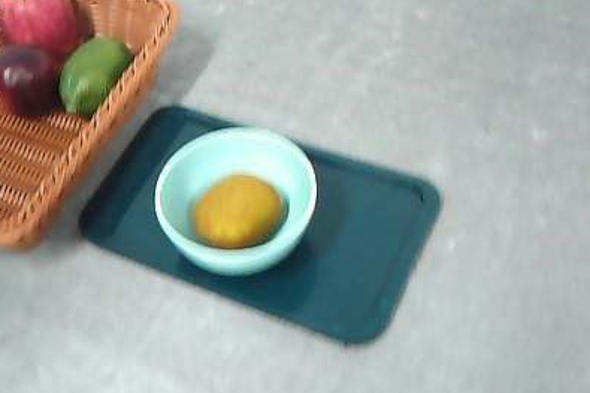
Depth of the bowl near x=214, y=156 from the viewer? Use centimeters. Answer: It's 53.1 cm away.
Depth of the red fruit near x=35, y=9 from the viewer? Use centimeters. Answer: It's 60.0 cm away.
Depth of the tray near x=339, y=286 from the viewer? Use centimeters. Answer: It's 51.2 cm away.
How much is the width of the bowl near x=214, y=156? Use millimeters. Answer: That'd be about 118 mm.
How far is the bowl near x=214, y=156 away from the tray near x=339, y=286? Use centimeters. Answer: I get 14.1 cm.
